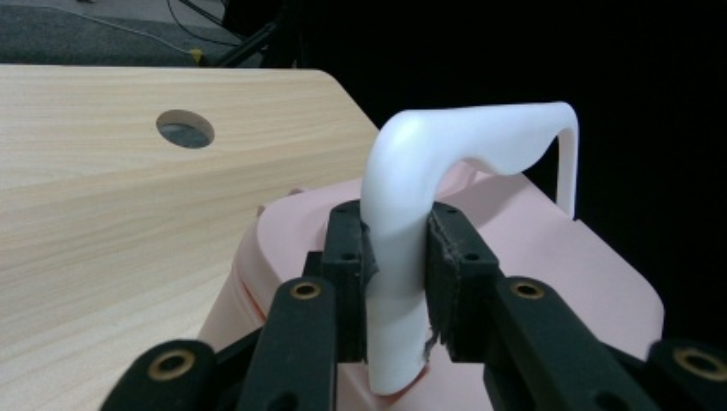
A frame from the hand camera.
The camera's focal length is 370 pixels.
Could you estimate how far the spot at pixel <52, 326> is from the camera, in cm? 20.5
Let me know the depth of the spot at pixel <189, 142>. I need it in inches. 13.1
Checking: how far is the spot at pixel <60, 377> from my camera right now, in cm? 19.5
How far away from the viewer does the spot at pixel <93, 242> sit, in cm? 24.2
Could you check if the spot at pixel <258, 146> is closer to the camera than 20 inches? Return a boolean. true
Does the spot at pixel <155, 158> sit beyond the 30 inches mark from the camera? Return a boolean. false
